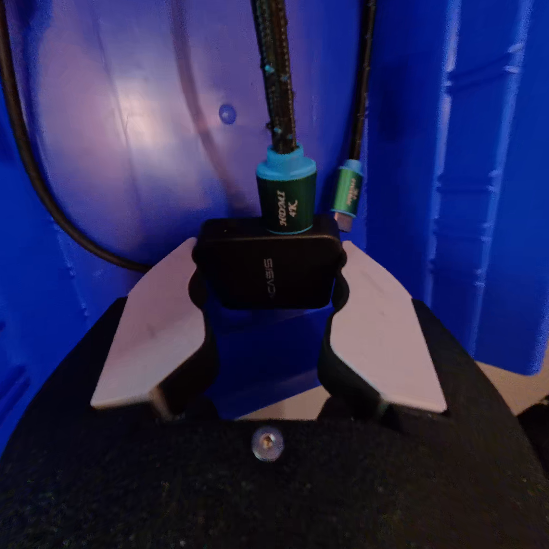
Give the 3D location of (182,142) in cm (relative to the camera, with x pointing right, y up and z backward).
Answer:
(-4.8, 6.9, -13.2)

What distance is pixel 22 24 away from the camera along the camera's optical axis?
0.098m

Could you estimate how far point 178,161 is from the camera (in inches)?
5.27

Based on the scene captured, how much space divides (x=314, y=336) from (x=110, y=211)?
13.7 centimetres

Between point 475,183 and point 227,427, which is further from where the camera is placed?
point 475,183

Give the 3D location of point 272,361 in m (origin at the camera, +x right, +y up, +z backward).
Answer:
(-0.001, -0.050, -0.157)

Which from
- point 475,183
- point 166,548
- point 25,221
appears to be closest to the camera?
point 166,548

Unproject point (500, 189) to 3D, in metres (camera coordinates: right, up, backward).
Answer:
(0.100, 0.038, -0.117)

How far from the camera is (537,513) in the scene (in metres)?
0.047

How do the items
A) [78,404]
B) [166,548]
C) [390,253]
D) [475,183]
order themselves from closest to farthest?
[166,548]
[78,404]
[475,183]
[390,253]

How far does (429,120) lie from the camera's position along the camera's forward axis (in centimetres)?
13.3

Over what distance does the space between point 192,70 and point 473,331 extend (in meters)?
0.198

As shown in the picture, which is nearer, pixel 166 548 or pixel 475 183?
pixel 166 548

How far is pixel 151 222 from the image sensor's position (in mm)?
138

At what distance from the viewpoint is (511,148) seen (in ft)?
0.360

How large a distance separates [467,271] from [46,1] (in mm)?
223

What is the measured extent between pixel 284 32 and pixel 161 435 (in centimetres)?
9.2

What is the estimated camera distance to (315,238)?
0.102 m

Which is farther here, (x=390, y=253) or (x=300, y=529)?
(x=390, y=253)

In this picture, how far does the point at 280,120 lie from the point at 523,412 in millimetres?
627

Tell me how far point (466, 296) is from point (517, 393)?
1.096ft

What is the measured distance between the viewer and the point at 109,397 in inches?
2.39

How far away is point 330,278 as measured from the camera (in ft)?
0.396
